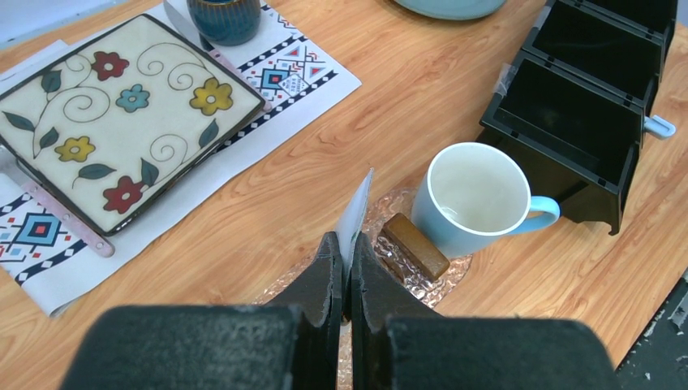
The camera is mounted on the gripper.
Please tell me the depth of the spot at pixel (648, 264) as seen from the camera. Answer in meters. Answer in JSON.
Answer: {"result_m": 0.377}
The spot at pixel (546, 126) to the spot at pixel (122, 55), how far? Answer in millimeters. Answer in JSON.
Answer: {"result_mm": 520}
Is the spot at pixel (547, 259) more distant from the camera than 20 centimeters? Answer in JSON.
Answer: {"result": true}
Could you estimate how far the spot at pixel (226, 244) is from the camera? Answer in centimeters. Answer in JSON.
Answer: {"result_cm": 34.7}
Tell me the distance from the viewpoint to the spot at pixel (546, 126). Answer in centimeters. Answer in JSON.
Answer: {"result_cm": 43.1}
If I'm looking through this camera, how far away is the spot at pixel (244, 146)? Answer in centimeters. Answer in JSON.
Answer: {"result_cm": 39.1}
